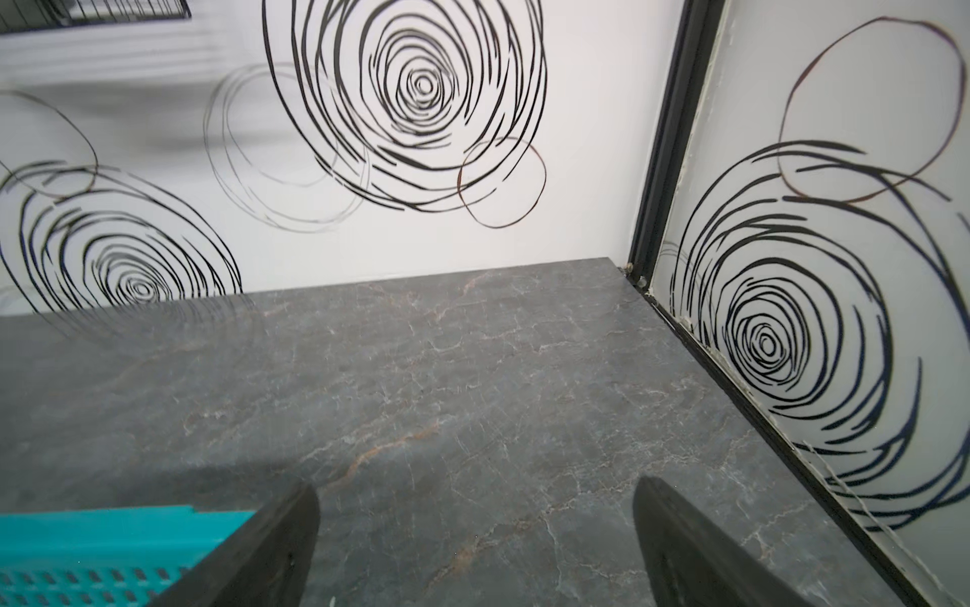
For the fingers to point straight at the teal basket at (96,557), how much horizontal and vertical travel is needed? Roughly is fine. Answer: 17 cm left, 8 cm down
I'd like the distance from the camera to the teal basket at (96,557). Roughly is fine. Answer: 15 cm
